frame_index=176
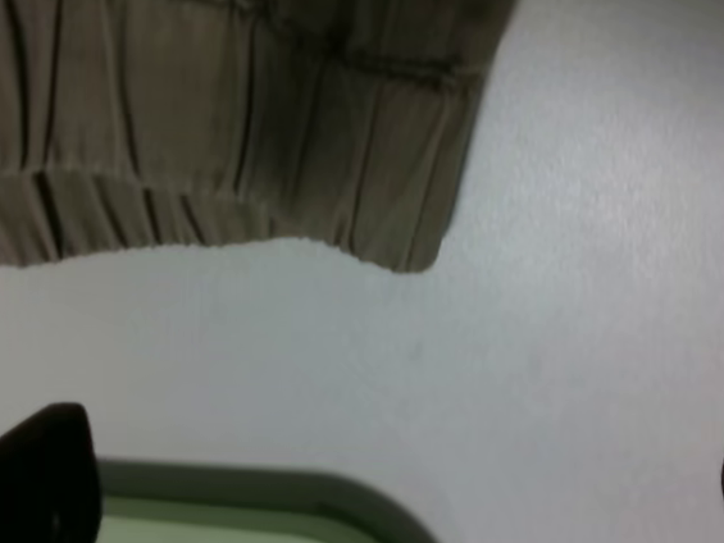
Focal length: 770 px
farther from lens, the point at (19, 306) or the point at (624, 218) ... the point at (19, 306)
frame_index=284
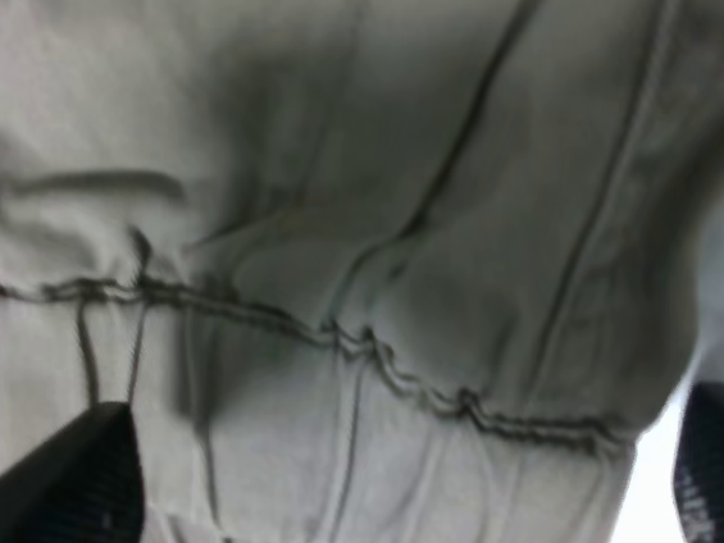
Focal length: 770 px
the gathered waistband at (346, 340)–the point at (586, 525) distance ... 4.5 cm
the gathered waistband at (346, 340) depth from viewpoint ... 12.2 cm
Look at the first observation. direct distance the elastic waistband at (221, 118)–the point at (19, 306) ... 10.5 cm
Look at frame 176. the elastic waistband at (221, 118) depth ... 15.3 cm
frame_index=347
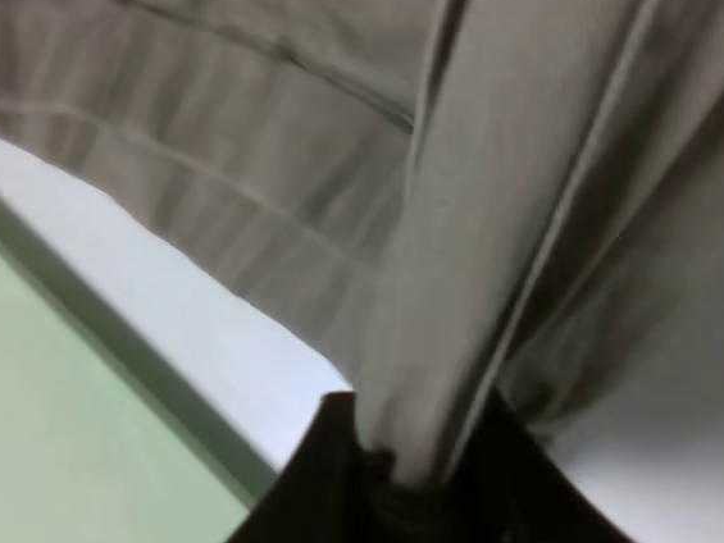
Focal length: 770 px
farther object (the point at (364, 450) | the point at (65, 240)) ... the point at (65, 240)
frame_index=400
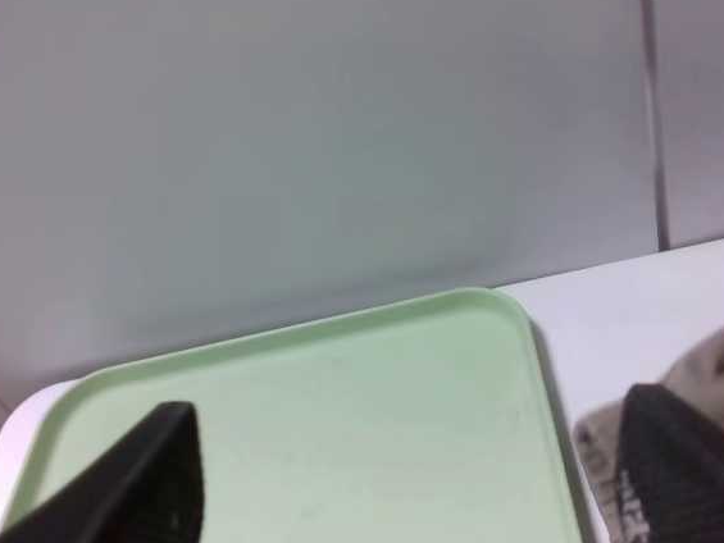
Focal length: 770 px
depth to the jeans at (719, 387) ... 33.0 cm
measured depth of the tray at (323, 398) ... 38.4 cm
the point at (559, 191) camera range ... 38.7 cm
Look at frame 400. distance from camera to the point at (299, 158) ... 37.8 cm
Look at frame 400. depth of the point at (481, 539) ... 30.1 cm
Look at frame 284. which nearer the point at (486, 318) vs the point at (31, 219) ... the point at (486, 318)
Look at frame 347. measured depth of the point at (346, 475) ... 9.7 cm
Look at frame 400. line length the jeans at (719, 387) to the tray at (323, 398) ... 18.0 cm
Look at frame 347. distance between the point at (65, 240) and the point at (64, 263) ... 0.7 cm
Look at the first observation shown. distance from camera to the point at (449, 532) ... 20.9 cm
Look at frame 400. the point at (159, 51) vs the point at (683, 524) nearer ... the point at (683, 524)
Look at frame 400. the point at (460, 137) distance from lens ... 36.8 cm
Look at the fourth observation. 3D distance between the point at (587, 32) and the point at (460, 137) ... 7.3 cm
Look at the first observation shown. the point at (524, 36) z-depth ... 14.2 cm
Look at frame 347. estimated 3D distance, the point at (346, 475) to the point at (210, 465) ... 14.2 cm
